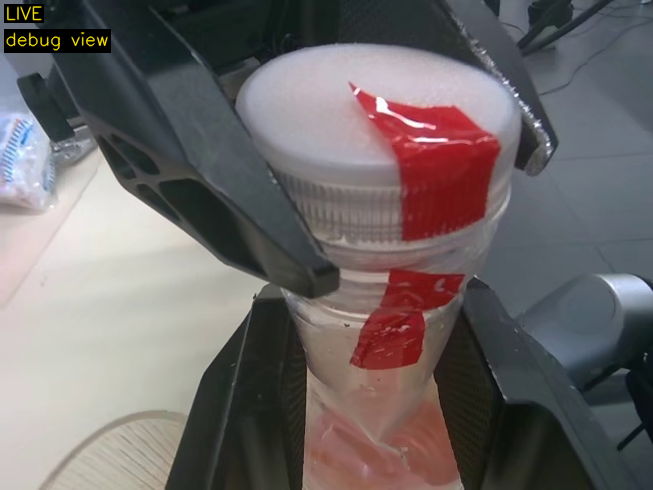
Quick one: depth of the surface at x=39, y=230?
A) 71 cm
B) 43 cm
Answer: B)
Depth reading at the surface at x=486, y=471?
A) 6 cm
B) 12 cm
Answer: A)
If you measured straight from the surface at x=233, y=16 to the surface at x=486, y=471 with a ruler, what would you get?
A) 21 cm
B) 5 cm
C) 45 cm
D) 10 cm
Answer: D)
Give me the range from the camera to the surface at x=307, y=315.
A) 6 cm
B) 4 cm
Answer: A)
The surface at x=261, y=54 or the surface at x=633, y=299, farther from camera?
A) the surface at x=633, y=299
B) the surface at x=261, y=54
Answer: A)
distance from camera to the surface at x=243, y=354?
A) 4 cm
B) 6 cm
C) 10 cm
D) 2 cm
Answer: B)
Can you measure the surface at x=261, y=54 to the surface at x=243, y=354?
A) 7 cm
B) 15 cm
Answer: A)
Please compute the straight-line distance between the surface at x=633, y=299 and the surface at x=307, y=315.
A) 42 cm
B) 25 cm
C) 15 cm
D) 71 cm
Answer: A)
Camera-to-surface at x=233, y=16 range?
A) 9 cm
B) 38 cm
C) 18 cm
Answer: A)
